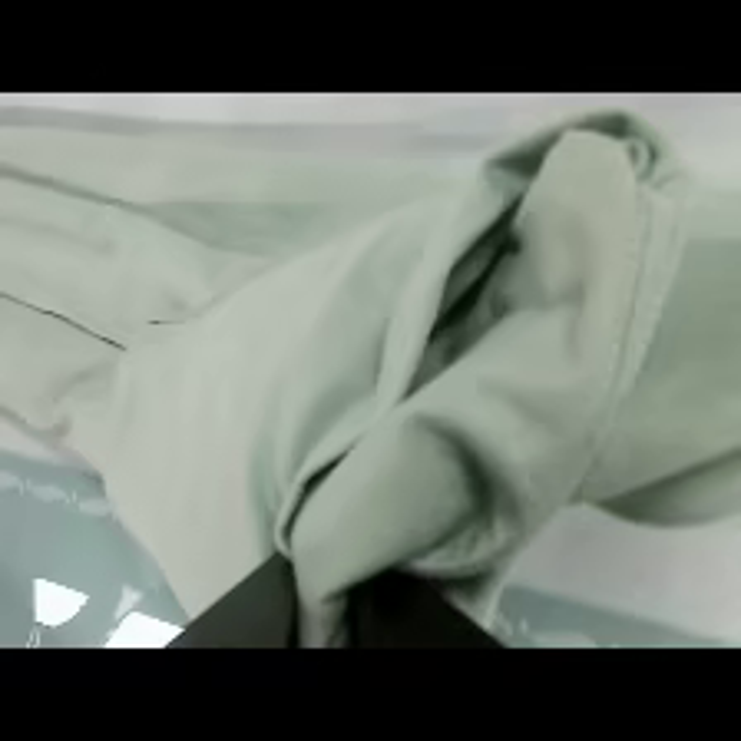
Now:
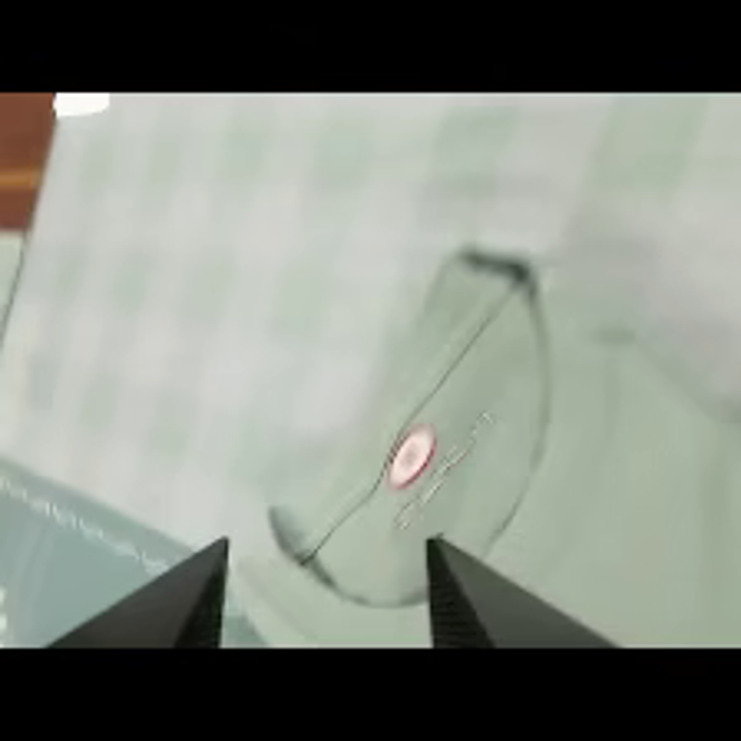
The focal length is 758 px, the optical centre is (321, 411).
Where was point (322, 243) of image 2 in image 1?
out of view
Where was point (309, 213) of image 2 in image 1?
out of view
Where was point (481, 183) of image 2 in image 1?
out of view
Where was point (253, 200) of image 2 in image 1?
out of view
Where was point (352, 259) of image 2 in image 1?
out of view
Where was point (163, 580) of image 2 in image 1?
on the gripper
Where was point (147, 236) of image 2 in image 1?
out of view
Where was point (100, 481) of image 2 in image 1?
out of view
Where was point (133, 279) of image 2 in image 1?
out of view
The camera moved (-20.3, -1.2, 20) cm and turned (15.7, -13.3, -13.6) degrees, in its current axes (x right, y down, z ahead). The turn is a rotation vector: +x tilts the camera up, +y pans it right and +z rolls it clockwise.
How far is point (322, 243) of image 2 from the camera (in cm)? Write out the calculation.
In image 1: out of view, so can't triangulate
Depth by eye ≈ 43.2 cm
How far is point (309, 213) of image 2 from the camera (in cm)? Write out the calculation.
In image 1: out of view, so can't triangulate
Depth by eye ≈ 44.5 cm
